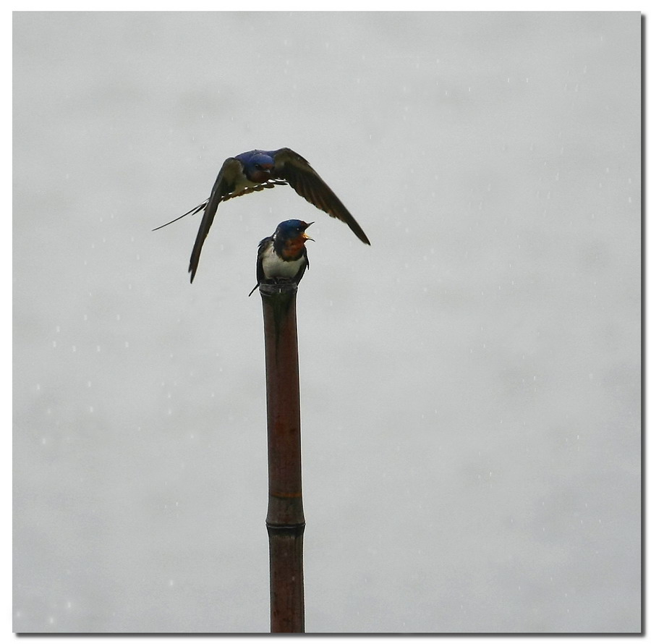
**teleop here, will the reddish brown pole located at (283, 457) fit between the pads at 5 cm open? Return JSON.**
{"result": true}

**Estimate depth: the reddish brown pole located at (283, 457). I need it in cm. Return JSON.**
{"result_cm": 134}

